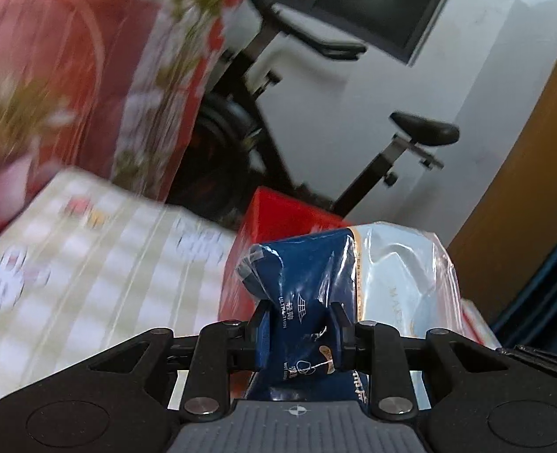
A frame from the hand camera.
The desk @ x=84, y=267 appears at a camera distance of thirty-six centimetres.
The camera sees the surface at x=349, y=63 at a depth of one hundred nineteen centimetres.
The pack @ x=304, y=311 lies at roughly fourteen centimetres from the camera.
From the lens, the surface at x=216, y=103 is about one hundred five centimetres away.
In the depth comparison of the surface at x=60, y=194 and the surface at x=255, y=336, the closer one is the surface at x=255, y=336.
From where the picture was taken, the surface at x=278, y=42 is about one hundred twenty centimetres away.
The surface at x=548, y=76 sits sixty-three centimetres from the camera.
